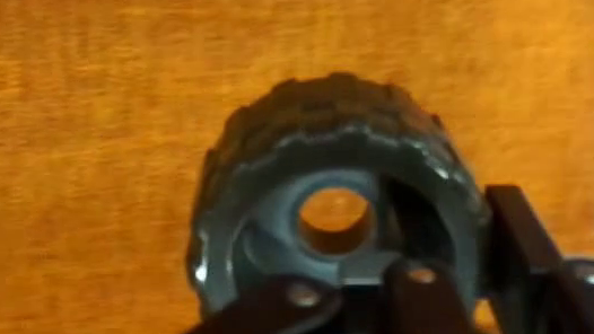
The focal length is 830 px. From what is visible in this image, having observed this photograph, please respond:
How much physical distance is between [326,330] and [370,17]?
0.227m

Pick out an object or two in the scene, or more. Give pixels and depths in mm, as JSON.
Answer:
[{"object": "bumpy black tread", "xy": [324, 156], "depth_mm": 150}]

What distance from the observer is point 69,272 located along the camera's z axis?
1.116 ft

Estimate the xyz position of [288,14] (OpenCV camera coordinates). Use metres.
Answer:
(-0.003, -0.059, 0.318)

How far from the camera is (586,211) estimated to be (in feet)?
1.290

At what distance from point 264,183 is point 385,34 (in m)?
0.193

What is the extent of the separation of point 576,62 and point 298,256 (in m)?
0.234

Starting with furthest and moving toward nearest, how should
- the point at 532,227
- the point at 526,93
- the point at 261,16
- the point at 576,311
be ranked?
the point at 526,93 → the point at 261,16 → the point at 532,227 → the point at 576,311

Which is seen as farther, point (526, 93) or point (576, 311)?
point (526, 93)

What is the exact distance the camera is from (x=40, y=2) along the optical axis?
0.293m

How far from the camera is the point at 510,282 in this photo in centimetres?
14.8

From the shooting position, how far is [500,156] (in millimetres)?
369

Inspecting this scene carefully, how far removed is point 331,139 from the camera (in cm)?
14.9

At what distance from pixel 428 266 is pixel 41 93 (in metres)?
0.215

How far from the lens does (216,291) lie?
16.3cm

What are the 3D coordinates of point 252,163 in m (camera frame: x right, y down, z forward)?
(-0.008, -0.001, 0.152)

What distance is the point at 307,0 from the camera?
318mm
